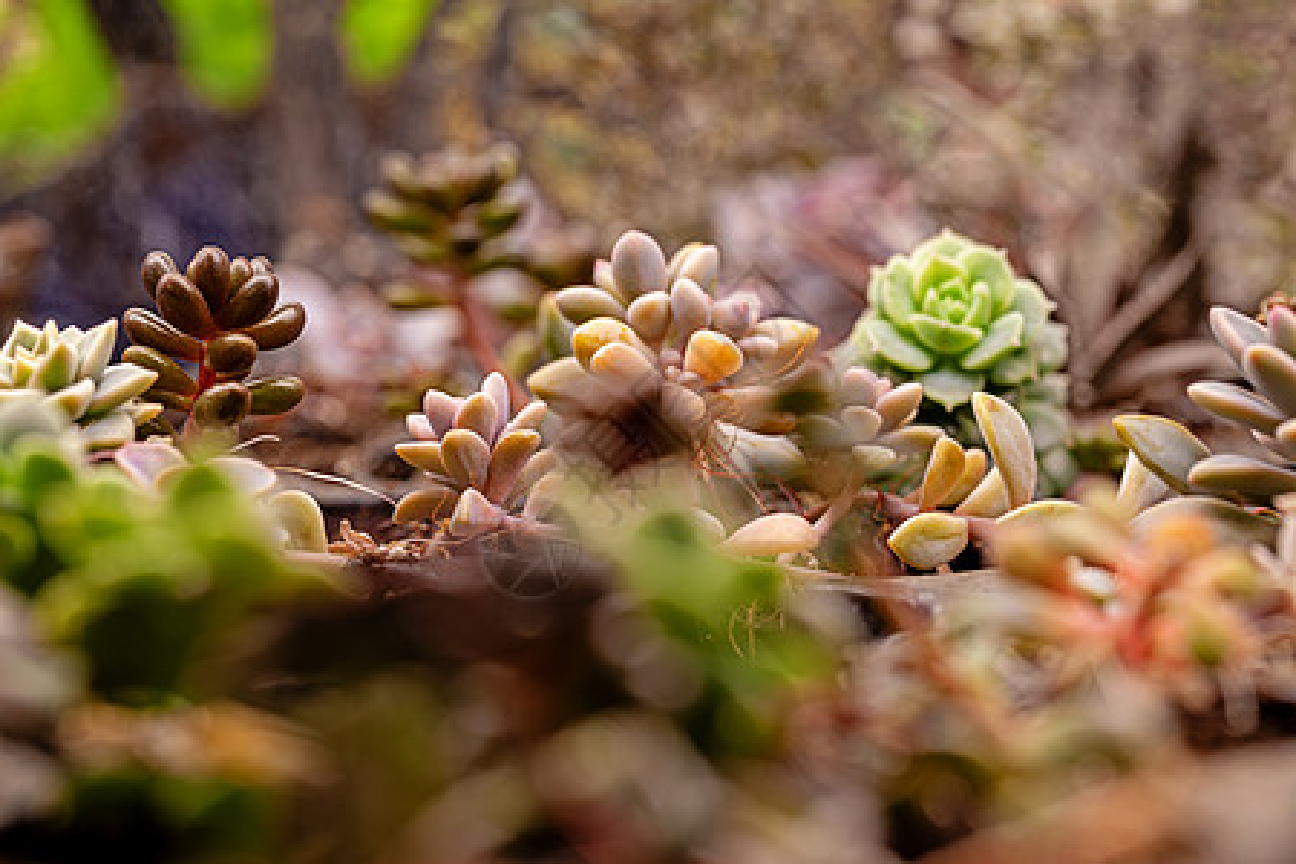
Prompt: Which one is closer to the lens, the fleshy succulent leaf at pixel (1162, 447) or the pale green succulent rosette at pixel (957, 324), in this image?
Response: fleshy succulent leaf

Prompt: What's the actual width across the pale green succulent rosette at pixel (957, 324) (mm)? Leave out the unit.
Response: 44

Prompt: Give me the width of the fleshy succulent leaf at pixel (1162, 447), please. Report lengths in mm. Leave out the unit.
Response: 10

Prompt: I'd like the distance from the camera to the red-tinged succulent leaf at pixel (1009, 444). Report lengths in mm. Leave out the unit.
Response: 343

